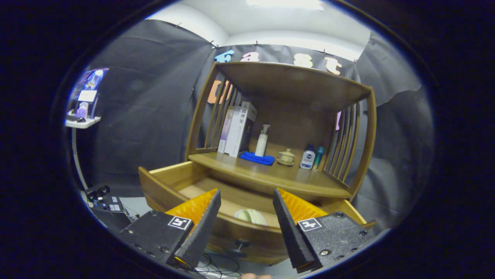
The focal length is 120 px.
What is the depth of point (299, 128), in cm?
61.5
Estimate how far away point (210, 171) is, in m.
0.486
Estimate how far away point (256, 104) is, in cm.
67.4
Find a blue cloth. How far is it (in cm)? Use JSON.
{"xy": [265, 160], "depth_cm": 50.7}
